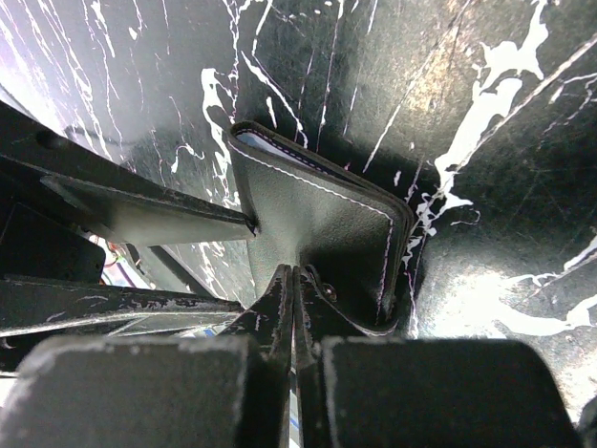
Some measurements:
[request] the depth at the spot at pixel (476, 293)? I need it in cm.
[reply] Close to 11.2 centimetres.
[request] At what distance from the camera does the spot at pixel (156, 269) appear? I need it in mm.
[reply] About 394 millimetres from the camera.
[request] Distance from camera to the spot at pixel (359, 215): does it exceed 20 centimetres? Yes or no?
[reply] no
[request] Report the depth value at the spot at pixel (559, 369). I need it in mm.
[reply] The spot at pixel (559, 369) sits about 105 millimetres away.
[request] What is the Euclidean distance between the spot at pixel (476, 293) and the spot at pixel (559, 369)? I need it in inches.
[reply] Estimated: 1.2 inches.
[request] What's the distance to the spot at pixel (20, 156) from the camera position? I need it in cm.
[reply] Depth: 12.3 centimetres.
